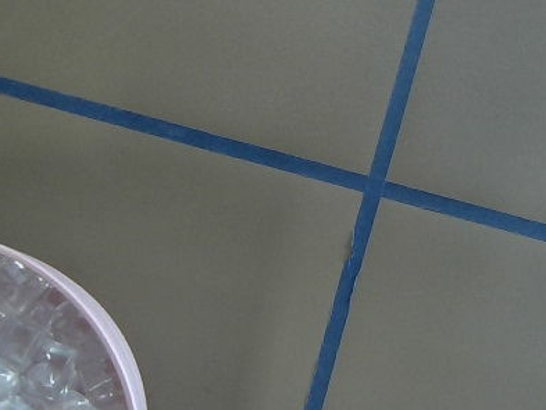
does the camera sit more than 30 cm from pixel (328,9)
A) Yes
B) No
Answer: A) Yes
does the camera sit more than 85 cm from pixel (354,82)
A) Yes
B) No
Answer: B) No
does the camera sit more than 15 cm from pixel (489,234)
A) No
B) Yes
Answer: B) Yes
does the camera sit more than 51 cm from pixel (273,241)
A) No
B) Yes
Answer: A) No
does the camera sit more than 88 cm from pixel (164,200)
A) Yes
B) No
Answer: B) No
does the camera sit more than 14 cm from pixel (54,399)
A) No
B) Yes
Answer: B) Yes
